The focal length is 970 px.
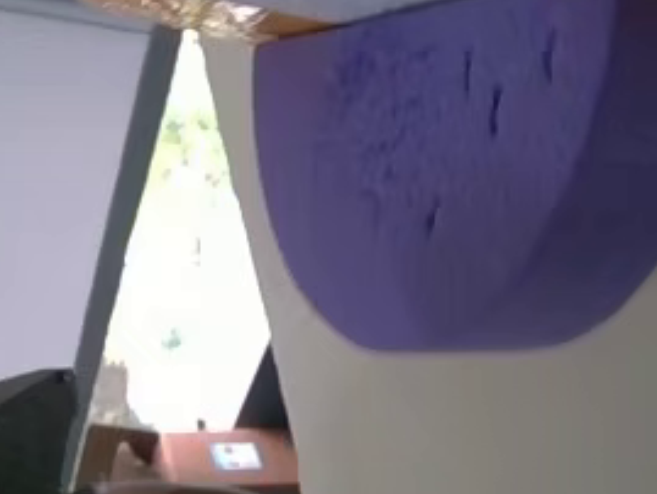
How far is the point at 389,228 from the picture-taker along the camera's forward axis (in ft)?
0.423

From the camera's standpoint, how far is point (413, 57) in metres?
0.119

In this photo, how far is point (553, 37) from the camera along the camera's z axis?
92 millimetres

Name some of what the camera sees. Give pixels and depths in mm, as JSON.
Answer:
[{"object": "purple foam disc", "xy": [489, 179], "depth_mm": 104}]

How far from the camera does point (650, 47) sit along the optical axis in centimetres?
8.8

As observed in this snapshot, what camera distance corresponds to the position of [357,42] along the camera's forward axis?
0.443ft

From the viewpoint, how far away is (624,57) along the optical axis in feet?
0.285

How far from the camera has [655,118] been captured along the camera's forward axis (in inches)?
3.62
